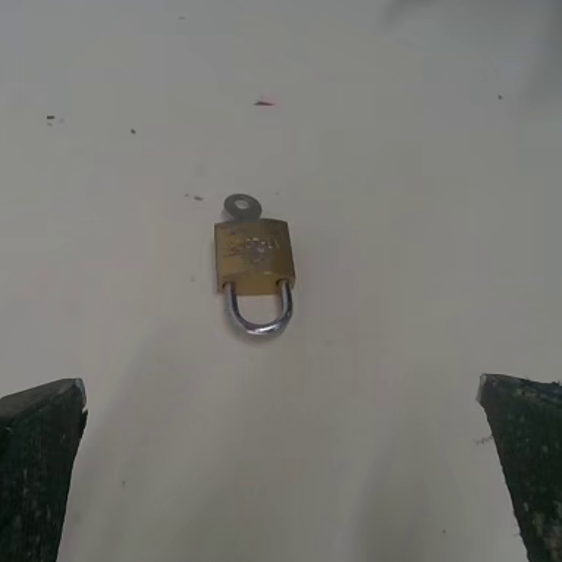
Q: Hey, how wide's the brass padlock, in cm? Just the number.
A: 2.2
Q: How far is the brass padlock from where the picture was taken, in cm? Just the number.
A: 17.3
